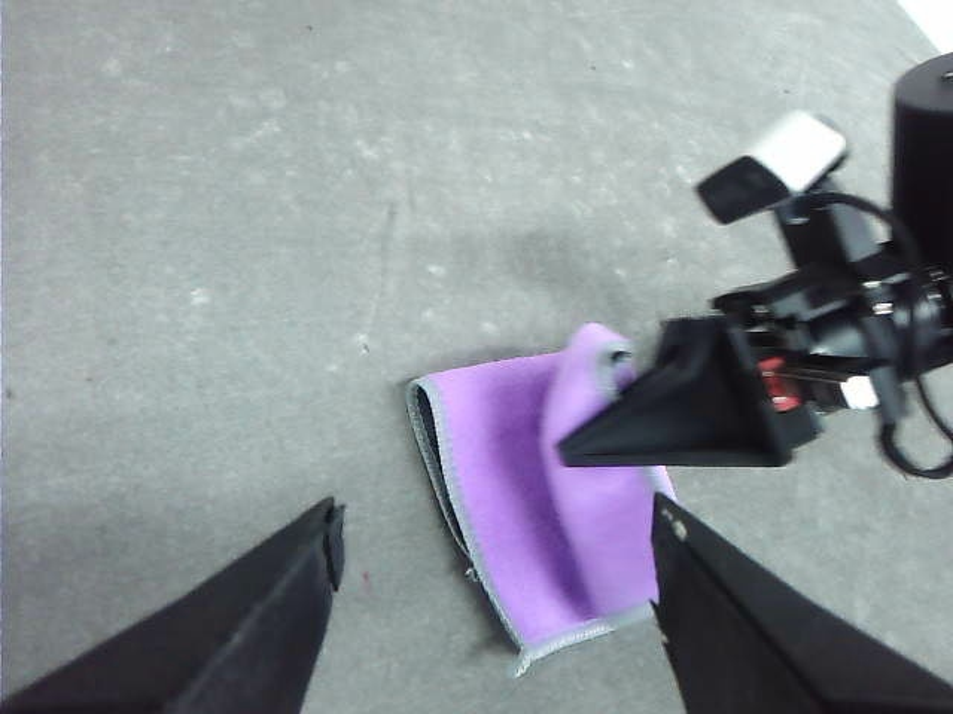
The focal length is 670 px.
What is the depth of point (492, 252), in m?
0.41
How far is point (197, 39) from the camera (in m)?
0.41
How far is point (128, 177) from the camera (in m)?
0.34
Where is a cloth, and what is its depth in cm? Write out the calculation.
Position in the image: (554, 536)
Opposite edges: (512, 359), (600, 632)
Size in pixels = sqrt((600 - 512)**2 + (632 - 359)**2) = 287 px
Physical size ~ 13.5 cm
Depth = focal length * physical size / size in pixels = 670 * 13.5 / 287 = 31.5 cm
